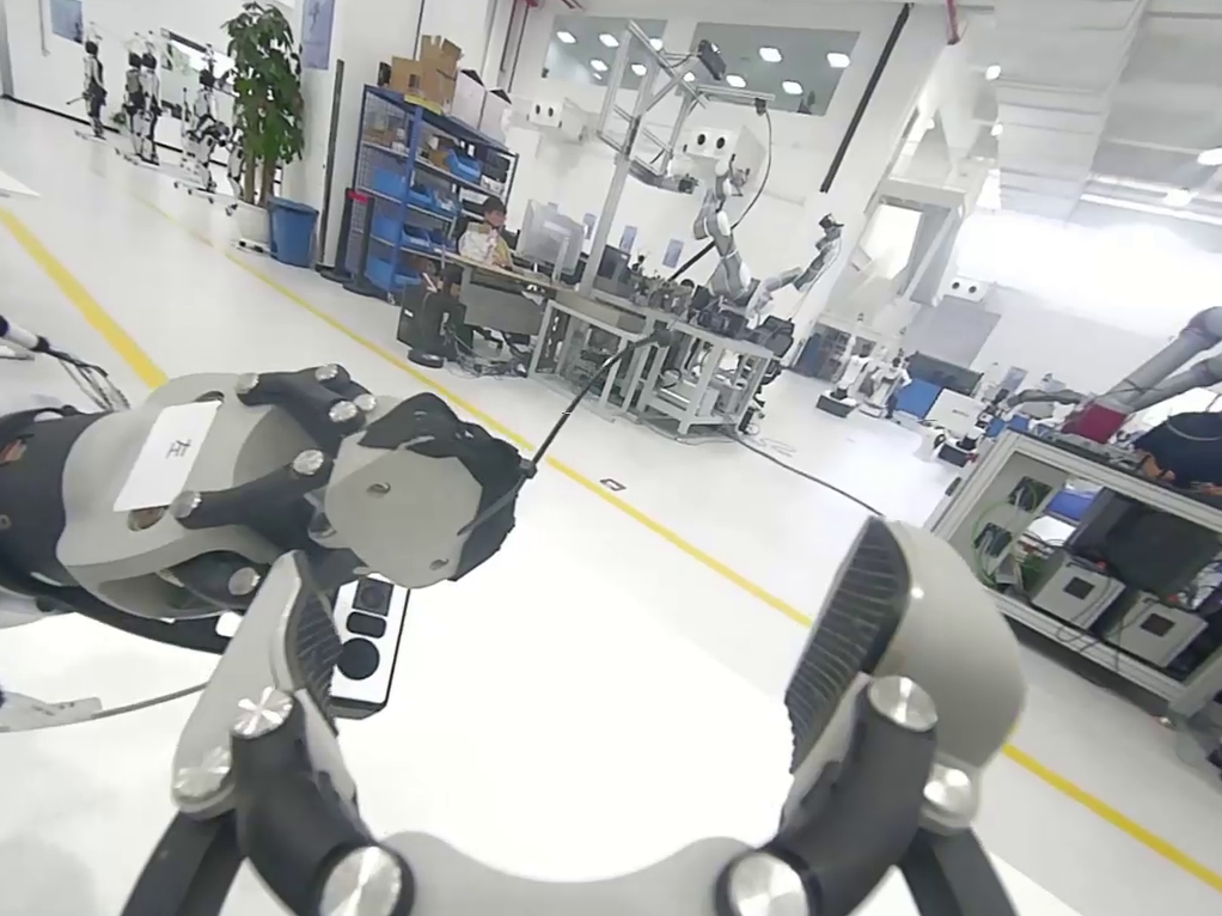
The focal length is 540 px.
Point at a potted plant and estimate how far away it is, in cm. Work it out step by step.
Pixel: (266, 65)
Opposite edges: (236, 123), (303, 120)
Span in pixels = sqrt((303 - 236)^2 + (123 - 120)^2) = 67 px
Real span ≈ 51.8 cm
Depth = focal length * real span / span in pixels = 540 * 51.8 / 67 = 417.5 cm
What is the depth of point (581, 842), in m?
0.37
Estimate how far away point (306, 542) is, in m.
0.15
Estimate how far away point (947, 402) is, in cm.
559.6
